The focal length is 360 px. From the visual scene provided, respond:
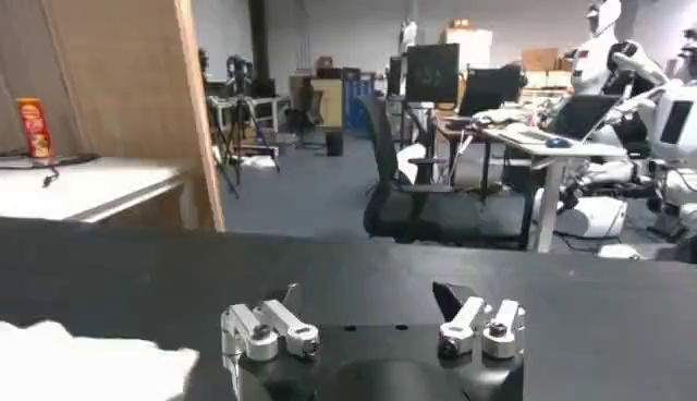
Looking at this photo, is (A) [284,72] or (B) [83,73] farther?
(A) [284,72]

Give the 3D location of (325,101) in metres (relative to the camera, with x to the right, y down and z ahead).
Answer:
(-0.482, -1.896, 6.532)

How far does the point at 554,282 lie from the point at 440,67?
1.970 meters

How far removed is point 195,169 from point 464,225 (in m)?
1.166

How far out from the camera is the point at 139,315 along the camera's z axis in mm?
417

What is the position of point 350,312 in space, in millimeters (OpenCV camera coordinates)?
(-1, 126, 420)

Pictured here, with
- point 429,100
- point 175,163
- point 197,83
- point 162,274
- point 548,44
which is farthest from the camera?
point 548,44

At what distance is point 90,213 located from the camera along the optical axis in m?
0.828

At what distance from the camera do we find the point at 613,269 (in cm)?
50.9

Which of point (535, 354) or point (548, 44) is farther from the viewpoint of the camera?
point (548, 44)

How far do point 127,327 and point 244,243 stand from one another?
0.232 metres

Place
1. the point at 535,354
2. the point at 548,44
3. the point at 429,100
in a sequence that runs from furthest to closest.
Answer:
the point at 548,44
the point at 429,100
the point at 535,354

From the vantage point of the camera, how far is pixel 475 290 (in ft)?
1.515

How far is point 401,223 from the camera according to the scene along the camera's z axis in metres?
1.584

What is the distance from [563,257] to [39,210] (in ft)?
3.478

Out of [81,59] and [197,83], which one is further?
[81,59]

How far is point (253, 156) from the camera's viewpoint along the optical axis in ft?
16.225

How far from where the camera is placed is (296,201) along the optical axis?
11.268ft

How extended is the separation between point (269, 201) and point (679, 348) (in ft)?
10.758

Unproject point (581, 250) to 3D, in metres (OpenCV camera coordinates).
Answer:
(1.519, 0.296, 2.325)

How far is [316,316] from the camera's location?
41.4cm

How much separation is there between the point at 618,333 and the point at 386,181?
1.306 m

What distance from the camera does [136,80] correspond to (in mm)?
1372
